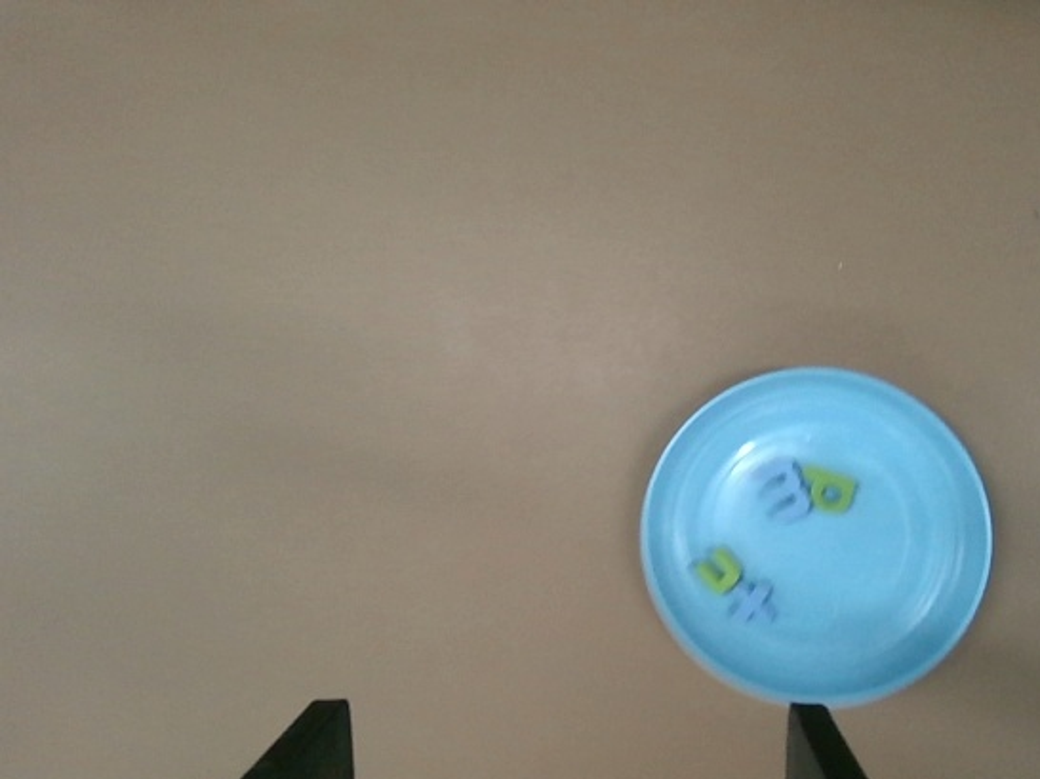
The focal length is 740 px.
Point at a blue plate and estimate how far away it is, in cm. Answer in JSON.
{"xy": [820, 515], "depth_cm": 44.6}
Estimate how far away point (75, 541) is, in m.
0.59
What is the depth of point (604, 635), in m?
0.49
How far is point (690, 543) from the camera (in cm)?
46.5
